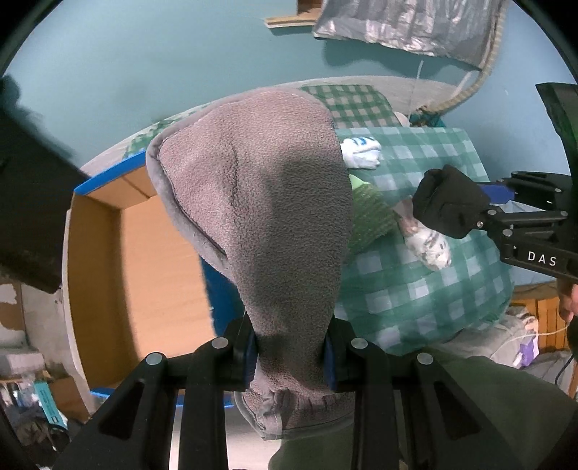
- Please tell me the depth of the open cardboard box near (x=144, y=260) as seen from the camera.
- From the viewpoint of this photo, the open cardboard box near (x=144, y=260) is 30.6 cm away.
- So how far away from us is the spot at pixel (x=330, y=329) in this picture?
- In this image, the depth of the spot at pixel (x=330, y=329) is roughly 9.0 cm.
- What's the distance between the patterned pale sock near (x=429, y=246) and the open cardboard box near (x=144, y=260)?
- The vector from the patterned pale sock near (x=429, y=246) to the open cardboard box near (x=144, y=260) has a length of 43.3 cm.
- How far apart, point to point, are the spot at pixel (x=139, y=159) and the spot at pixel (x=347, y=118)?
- The spot at pixel (x=347, y=118) lies at a distance from the spot at pixel (x=139, y=159) of about 78.6 cm.
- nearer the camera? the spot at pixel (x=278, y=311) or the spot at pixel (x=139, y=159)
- Checking the spot at pixel (x=278, y=311) against the spot at pixel (x=139, y=159), the one with less depth is the spot at pixel (x=278, y=311).
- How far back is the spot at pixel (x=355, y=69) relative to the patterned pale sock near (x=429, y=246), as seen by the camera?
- The depth of the spot at pixel (x=355, y=69) exceeds that of the patterned pale sock near (x=429, y=246) by 44.3 cm.
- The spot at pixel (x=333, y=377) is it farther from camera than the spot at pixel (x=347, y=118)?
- no
